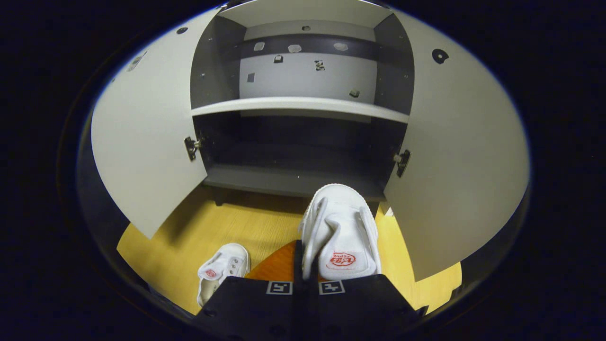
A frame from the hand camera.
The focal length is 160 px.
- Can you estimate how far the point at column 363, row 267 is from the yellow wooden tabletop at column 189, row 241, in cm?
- 43.0 cm
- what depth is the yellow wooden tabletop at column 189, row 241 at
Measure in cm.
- 28.3 cm
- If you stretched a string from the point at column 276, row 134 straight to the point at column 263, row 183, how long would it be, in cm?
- 29.0 cm
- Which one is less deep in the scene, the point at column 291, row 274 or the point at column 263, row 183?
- the point at column 291, row 274
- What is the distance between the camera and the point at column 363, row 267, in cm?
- 8.5 cm
